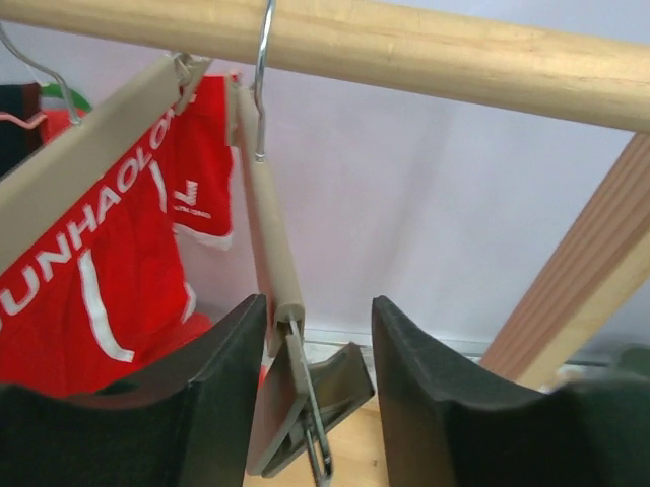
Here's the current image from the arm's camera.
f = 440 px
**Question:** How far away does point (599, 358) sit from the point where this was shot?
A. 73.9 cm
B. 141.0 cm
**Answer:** A

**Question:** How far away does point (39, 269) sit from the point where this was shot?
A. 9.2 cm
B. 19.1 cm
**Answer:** B

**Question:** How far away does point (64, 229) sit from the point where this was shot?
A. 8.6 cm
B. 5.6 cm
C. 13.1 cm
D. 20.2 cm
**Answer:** D

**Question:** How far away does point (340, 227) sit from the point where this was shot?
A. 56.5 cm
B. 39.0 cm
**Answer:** A

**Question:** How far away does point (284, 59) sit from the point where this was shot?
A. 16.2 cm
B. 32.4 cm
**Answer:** A

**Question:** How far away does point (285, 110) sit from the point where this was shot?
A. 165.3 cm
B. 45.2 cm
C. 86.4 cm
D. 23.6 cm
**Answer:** B

